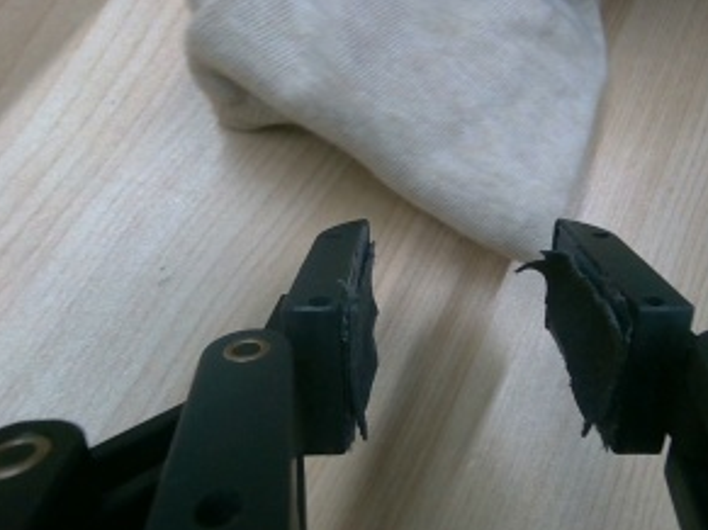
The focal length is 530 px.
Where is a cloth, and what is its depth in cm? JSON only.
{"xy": [439, 71], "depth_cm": 11.9}
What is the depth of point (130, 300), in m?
0.114
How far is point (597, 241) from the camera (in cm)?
8.8
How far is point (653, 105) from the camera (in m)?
0.152
